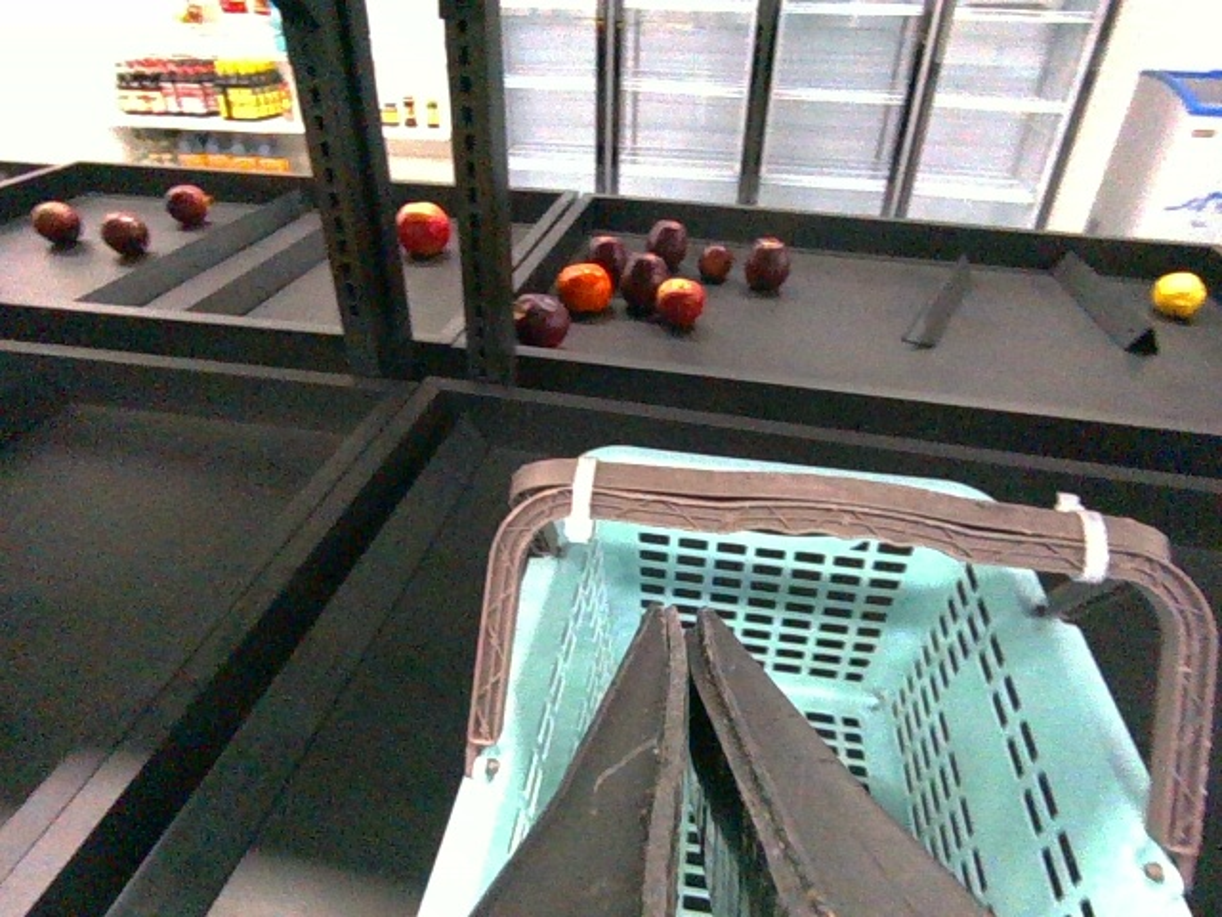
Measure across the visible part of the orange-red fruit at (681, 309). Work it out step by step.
Physical span ≈ 7.0 cm
Edge pixels: (681, 279), (681, 327)
Span in pixels = 327 − 279 = 48 px
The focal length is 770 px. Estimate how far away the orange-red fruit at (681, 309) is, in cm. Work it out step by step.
Depth = focal length × physical span ÷ span in pixels = 770 × 7.0 ÷ 48 = 112.3 cm
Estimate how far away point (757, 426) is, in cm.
80.8
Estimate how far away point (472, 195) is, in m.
0.76
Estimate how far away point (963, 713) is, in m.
0.45
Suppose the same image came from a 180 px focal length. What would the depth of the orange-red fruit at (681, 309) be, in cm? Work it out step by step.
Depth = focal length × physical span ÷ span in pixels = 180 × 7.0 ÷ 48 = 26.2 cm
